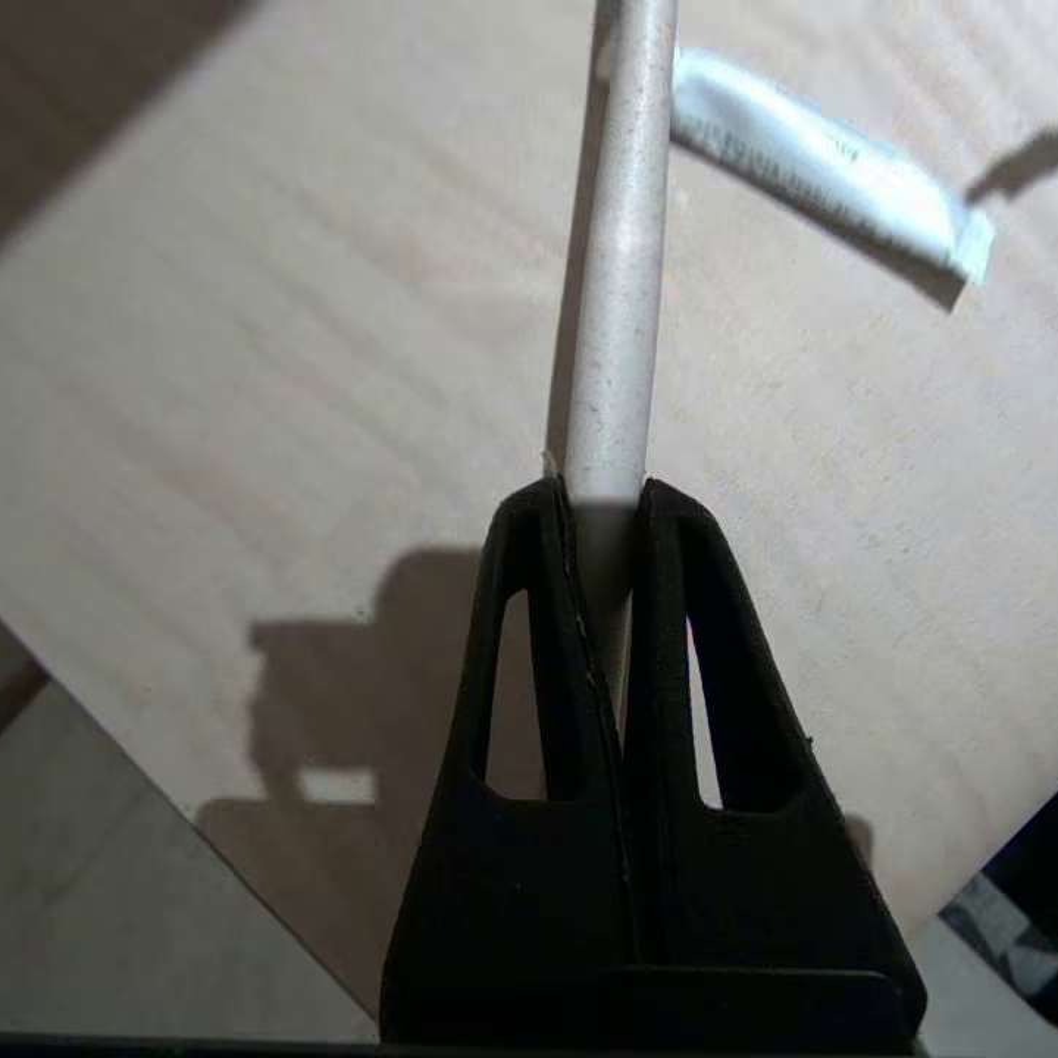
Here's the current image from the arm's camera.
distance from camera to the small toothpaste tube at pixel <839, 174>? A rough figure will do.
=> about 0.16 meters
